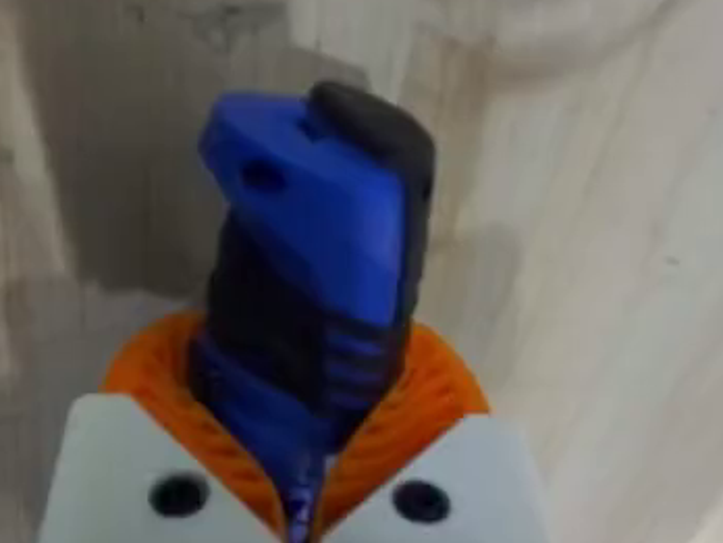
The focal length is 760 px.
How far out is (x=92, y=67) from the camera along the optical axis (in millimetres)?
165

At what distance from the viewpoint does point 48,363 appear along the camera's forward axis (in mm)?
203

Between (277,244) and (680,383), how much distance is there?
0.666 ft

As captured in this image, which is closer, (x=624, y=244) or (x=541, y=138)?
(x=541, y=138)

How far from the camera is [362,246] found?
0.476ft

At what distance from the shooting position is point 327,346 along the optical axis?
6.10 inches

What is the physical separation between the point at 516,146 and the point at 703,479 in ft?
0.668

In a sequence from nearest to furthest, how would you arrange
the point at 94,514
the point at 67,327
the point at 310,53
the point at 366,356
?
the point at 94,514
the point at 366,356
the point at 310,53
the point at 67,327

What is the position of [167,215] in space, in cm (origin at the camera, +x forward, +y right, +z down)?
(19.0, -5.0, -1.4)

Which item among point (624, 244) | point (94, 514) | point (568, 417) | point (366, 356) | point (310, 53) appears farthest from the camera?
point (568, 417)

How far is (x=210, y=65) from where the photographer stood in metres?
0.173

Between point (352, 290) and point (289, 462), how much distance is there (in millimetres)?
43

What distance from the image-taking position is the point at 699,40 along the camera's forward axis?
212mm

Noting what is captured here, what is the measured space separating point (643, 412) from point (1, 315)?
23.0 cm

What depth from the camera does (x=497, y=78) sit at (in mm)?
199

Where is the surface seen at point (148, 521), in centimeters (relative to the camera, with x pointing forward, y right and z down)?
(12.7, -3.7, 4.3)

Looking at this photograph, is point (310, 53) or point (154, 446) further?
point (310, 53)

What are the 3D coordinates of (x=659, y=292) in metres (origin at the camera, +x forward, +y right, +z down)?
(0.262, 0.097, 0.007)

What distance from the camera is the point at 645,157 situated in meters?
0.228

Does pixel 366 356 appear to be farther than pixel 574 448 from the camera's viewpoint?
No

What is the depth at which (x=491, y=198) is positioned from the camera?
219mm

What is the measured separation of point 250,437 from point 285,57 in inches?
3.45
